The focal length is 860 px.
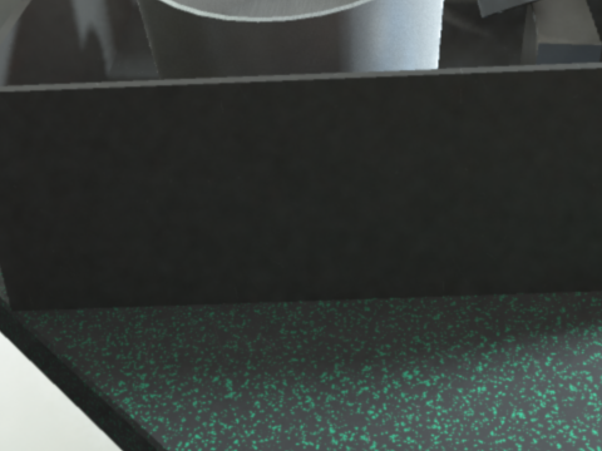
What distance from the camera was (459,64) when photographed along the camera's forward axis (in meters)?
0.669

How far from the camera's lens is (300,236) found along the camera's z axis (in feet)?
1.351

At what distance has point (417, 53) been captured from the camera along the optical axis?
1.479 feet

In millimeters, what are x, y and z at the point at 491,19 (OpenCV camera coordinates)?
(163, -177, 749)

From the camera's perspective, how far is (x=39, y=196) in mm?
394

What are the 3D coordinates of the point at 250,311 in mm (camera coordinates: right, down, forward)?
(-25, 43, 428)

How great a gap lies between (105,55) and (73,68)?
0.111 meters

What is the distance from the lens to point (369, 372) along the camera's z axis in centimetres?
39.0

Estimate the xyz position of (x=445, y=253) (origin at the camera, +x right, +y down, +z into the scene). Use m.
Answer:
(0.070, 0.014, 0.420)

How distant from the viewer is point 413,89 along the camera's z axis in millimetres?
372

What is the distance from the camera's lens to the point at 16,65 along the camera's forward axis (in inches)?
17.16

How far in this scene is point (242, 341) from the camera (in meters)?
0.409

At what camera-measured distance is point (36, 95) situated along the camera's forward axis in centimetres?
36.7
